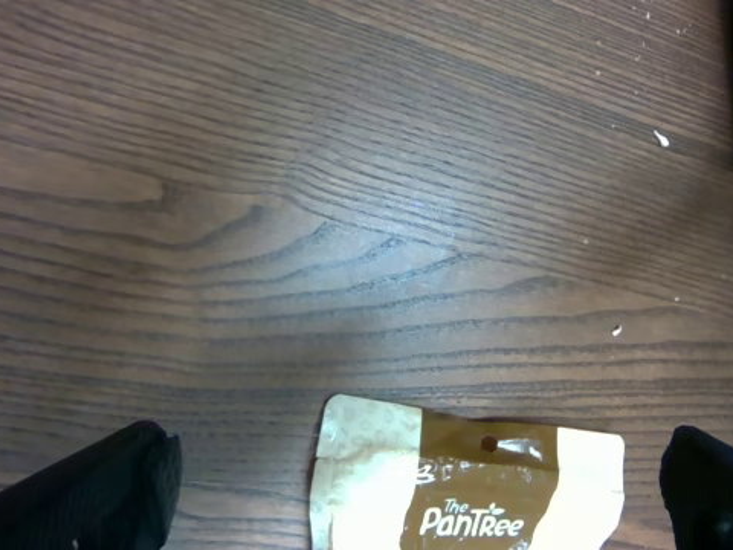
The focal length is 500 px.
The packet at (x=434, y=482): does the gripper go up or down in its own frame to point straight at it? Down
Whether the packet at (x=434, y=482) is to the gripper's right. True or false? True
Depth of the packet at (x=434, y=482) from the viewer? 21.7 cm
